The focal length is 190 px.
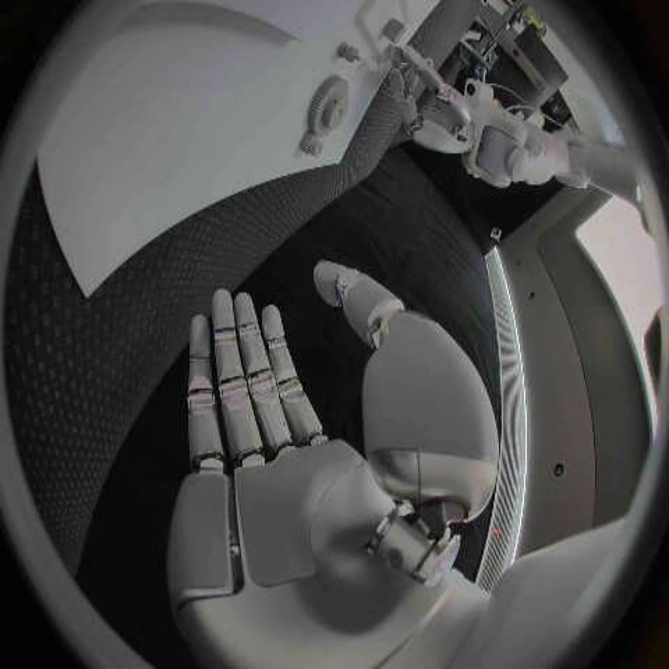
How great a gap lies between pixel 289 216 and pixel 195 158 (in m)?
0.219

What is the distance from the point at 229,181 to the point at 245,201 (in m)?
0.044

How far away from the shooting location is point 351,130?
0.246 m

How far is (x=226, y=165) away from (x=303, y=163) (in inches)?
5.05

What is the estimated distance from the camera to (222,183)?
0.394 ft

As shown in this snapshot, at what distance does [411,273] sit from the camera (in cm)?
104.9

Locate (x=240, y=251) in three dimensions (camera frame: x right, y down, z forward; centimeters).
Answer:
(-11.9, -8.5, 22.2)

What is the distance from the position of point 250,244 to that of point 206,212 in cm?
10.7

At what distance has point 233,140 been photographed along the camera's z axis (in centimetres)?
9.9

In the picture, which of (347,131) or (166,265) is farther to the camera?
(347,131)

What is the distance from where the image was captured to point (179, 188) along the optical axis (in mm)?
86

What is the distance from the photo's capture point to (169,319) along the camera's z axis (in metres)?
0.155

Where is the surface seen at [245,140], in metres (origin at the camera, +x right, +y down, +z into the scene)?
(-0.067, -0.122, 0.109)

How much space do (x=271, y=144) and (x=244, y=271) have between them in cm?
16.3

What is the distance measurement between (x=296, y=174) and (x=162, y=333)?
0.753 ft

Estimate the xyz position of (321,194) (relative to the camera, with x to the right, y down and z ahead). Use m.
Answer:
(-0.020, -0.229, 0.349)

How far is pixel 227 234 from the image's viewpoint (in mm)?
177

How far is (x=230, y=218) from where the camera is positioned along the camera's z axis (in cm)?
16.4

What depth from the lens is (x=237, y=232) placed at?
191 mm
